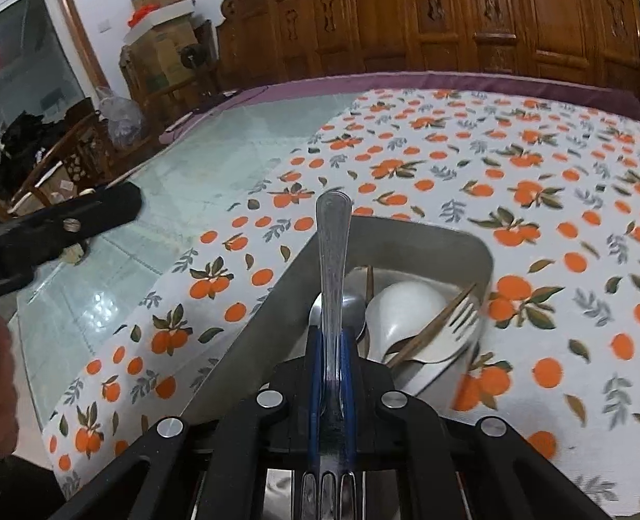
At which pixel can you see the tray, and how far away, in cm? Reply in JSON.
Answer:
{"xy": [255, 323], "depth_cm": 18.8}

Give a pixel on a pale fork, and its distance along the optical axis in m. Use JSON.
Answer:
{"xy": [463, 317], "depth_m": 0.175}

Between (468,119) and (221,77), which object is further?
(221,77)

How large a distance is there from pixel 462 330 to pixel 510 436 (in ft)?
0.393

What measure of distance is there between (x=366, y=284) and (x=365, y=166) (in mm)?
190

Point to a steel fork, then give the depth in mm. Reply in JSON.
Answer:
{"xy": [332, 261], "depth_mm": 140}

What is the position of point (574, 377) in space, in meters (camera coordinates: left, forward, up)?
(-0.159, 0.144, -0.075)

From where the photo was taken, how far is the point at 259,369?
7.77 inches

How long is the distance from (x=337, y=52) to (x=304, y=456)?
1.490 meters

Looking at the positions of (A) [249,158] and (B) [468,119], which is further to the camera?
(A) [249,158]

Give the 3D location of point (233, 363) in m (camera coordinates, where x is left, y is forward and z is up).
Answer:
(0.051, 0.177, -0.061)

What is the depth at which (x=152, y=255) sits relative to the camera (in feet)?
1.294

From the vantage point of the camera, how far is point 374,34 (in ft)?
3.484

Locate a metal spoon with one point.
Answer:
(350,310)

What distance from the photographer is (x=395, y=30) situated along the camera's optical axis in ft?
3.302

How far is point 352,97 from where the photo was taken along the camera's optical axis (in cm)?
60.6

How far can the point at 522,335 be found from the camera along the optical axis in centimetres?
17.8

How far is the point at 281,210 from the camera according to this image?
1.182ft

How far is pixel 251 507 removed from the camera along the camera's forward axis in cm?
4.7

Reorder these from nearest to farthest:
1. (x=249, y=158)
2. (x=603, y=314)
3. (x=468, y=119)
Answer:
(x=603, y=314), (x=468, y=119), (x=249, y=158)

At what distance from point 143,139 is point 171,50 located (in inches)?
22.15

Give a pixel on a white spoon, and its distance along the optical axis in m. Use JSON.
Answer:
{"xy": [405, 307], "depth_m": 0.193}
